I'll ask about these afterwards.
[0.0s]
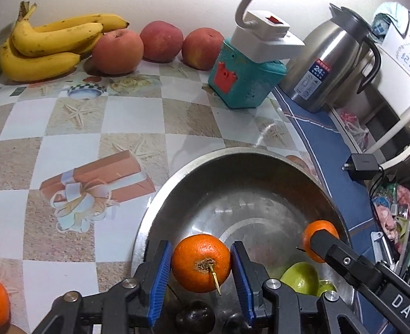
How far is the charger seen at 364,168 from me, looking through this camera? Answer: roughly 11.6 inches
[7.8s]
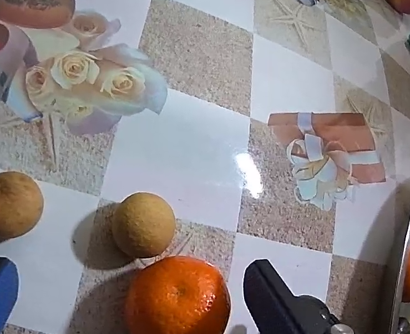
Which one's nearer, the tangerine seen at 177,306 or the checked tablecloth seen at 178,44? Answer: the tangerine
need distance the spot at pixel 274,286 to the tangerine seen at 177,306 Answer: roughly 1.3 inches
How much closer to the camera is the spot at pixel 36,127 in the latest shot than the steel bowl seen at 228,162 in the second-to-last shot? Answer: 1.7 inches
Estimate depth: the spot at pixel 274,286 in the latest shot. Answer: roughly 4.1 inches
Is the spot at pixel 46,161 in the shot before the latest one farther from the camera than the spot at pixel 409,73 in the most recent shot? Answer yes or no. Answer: no
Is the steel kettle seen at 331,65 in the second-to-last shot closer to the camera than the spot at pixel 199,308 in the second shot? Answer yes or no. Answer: no
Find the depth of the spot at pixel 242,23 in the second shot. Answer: roughly 8.0 inches
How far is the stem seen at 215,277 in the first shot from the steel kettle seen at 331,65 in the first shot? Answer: roughly 17.3 inches
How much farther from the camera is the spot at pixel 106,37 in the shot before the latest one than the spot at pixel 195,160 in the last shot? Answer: 1.5 inches
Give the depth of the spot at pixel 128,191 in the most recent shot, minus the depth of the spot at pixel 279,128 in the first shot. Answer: -6.0 inches
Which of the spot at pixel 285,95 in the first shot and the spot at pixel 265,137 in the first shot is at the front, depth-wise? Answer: the spot at pixel 265,137 in the first shot
